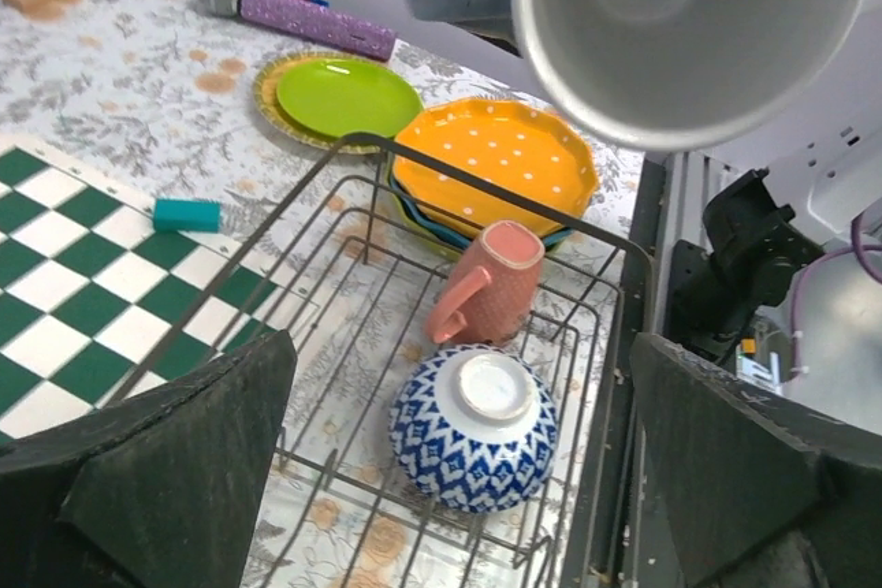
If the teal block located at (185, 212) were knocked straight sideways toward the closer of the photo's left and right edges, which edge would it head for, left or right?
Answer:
left
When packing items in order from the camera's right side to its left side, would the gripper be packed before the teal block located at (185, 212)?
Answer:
yes
